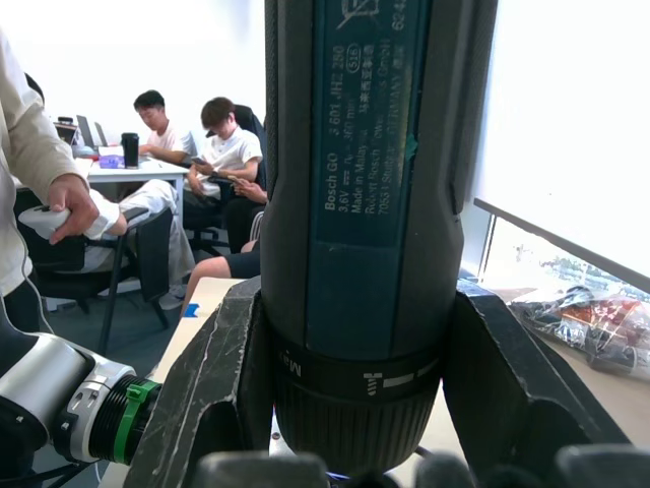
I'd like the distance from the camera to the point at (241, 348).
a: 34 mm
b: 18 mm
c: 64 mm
c

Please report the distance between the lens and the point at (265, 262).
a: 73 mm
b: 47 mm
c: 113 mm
a

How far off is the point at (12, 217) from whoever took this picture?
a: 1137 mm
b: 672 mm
b

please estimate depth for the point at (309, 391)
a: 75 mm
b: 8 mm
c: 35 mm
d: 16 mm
a

